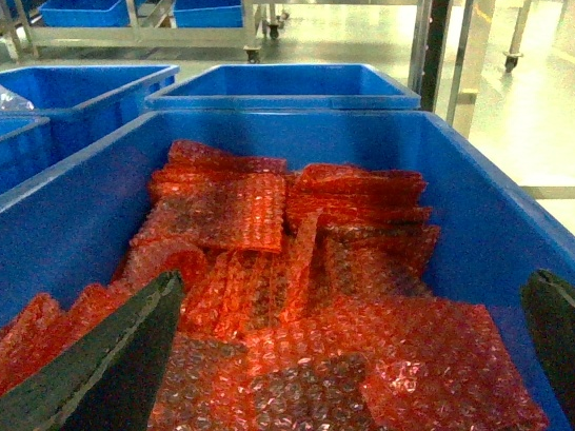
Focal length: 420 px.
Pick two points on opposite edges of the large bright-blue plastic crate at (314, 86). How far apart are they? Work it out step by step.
Real size: about 34.7 cm
Edge pixels: (171, 86), (404, 86)
Apparent size = 404 - 171 = 233 px
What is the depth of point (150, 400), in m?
0.086
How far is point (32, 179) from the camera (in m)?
0.297
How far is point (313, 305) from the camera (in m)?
0.306
